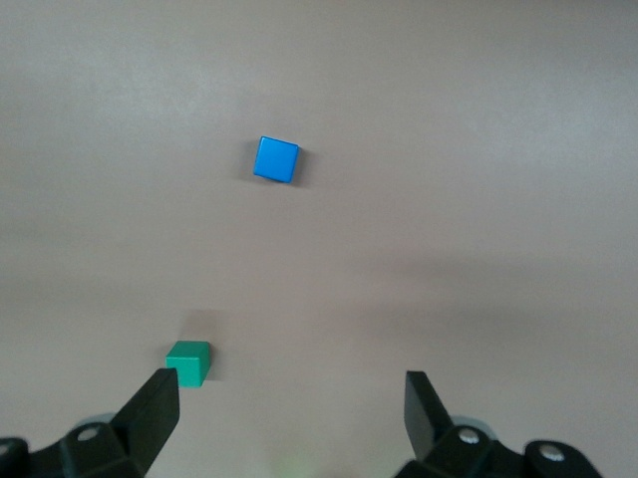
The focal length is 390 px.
Depth of pixel (573, 197) from the viewer? -> 564 mm
Distance of pixel (455, 324) from the lens? -> 603 mm
What's the camera's distance to pixel (392, 457)? -> 654 mm
What's the distance from my viewpoint to pixel (264, 385)? -> 618 mm
the depth at pixel (90, 99)? -> 518 mm
If I drew a straight line from pixel (264, 385) to pixel (184, 282), how long would it be? -> 209 mm
Tell me the distance from the viewpoint to pixel (262, 149). -> 490 mm
